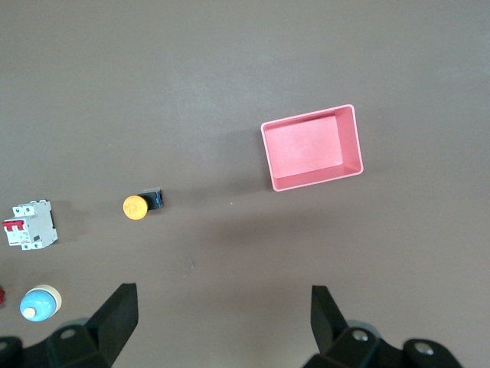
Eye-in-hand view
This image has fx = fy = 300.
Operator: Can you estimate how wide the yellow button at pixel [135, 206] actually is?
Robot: approximately 3.8 cm
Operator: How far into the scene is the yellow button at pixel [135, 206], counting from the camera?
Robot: approximately 45.8 cm
